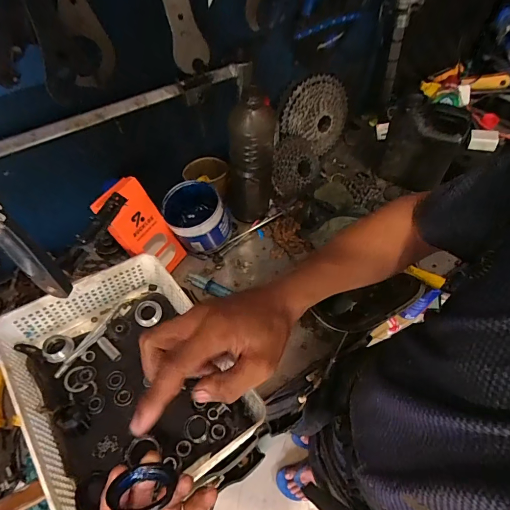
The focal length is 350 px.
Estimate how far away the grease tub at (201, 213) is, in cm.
65.2
